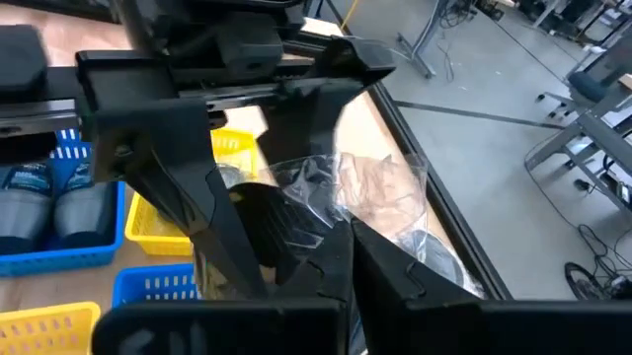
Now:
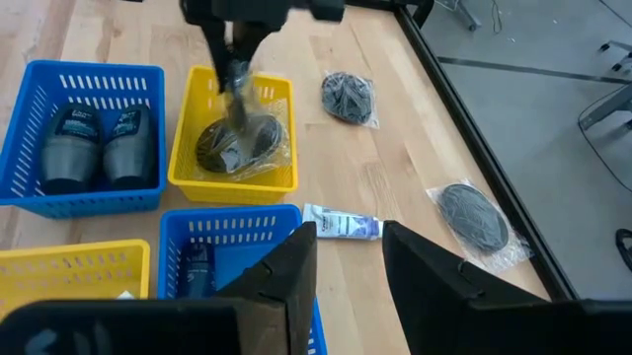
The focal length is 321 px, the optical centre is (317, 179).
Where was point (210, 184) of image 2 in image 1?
[170, 239]
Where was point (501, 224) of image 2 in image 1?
[456, 268]
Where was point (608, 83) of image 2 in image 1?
[547, 128]
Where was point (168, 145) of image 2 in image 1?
[127, 199]
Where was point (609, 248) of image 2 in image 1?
[559, 281]
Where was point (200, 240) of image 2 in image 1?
[157, 297]
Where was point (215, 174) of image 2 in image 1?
[176, 227]
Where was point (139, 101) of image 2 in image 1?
hidden
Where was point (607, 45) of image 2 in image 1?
[543, 96]
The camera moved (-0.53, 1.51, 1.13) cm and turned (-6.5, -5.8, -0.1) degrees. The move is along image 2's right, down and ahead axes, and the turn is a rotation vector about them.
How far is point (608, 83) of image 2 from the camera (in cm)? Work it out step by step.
Same point in image 1: (547, 128)
Lens distortion: small
Corrected for the turn = (547, 128) rotated by (6.5, 5.8, 0.1) degrees = (608, 84)
Shift in y = 84 − 83 = 1 px, too small to triangulate
Depth by eye ≈ 292.4 cm
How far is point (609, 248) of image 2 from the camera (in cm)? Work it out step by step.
Same point in image 1: (559, 281)
Lens distortion: small
Corrected for the turn = (559, 281) rotated by (6.5, 5.8, 0.1) degrees = (605, 250)
Shift in x = 605 − 609 = -4 px, too small to triangulate
Depth by eye ≈ 171.2 cm
